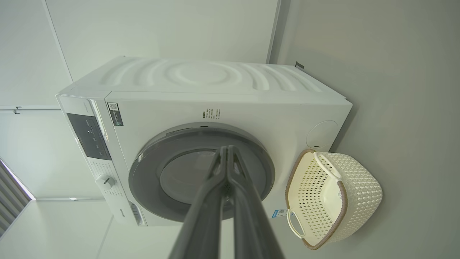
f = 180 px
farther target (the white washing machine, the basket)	basket
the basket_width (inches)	12.2
